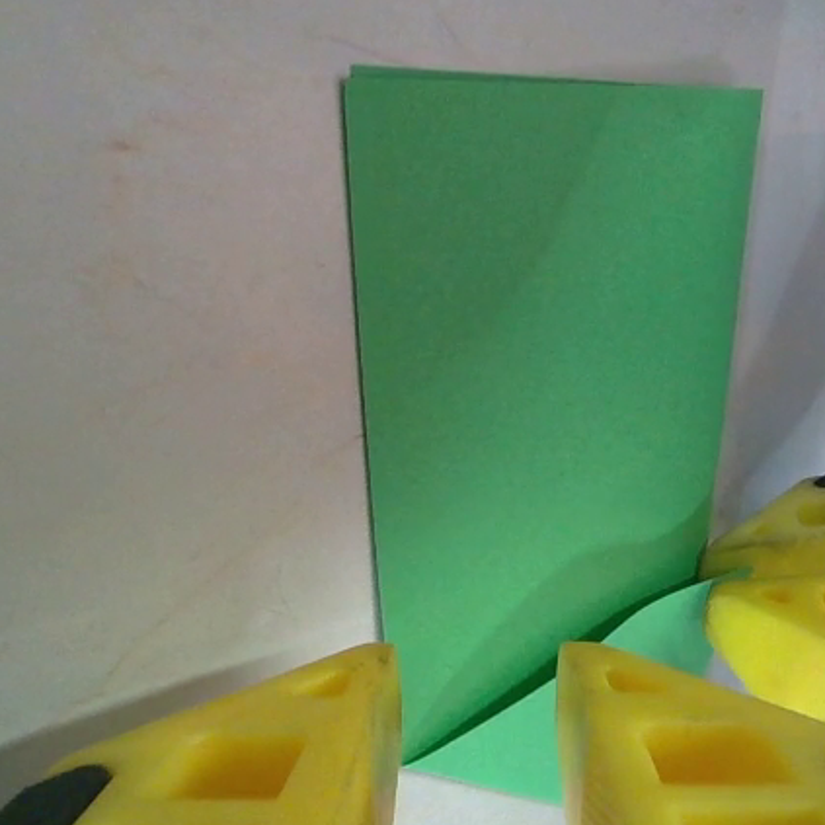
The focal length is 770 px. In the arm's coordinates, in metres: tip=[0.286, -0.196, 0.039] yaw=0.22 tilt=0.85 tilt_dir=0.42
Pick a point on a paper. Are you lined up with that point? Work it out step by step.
Paper: pixel (549, 231)
Where the gripper would land if lowered vertically: (352, 611)
Error right in the picture ≈ 0.042 m
Error up in the picture ≈ 0.050 m
Picture right, in the arm's axes = (cos(yaw), sin(yaw)) = (cos(0.22), sin(0.22)) = (0.976, 0.218)
Picture up, in the arm's axes = (-sin(yaw), cos(yaw)) = (-0.218, 0.976)
Move = error right × picture right + error up × picture up = 0.042 × (0.976, 0.218) + 0.050 × (-0.218, 0.976) = (0.030, 0.058) m
Goal = tip + move = (0.286, -0.196) + (0.030, 0.058) = (0.316, -0.138) m
Length of the move = √(0.030² + 0.058²) = 0.065 m
Lined up (within 0.02 m)? 0.065 ≥ 0.02, so no
